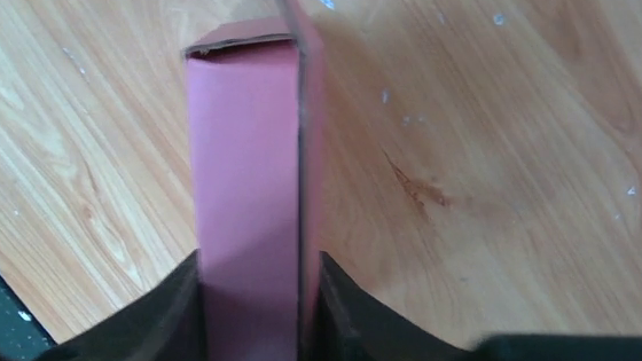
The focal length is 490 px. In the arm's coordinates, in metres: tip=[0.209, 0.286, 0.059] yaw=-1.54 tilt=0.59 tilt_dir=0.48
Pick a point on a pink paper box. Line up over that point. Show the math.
Pink paper box: at (256, 100)
Spot straight below the gripper: (279, 205)
Gap right in the image ≈ 0.018 m (measured parallel to the ground, though from here the point appears left of the landing spot)
Gap up in the image ≈ 0.054 m
Image right, in the arm's axes = (cos(yaw), sin(yaw)) = (cos(-1.54), sin(-1.54)) = (0.031, -1.000)
Image up, in the arm's axes = (-sin(yaw), cos(yaw)) = (1.000, 0.031)
Move = gap right · image right + gap up · image up = 0.018 · (0.031, -1.000) + 0.054 · (1.000, 0.031) = (0.055, -0.016) m
Goal = tip + move = (0.209, 0.286) + (0.055, -0.016) = (0.264, 0.270) m
Distance to move = √(0.055² + (-0.016)²) = 0.057 m
Lined up to begin with (within 0.02 m)? 0.057 ≥ 0.02, so no
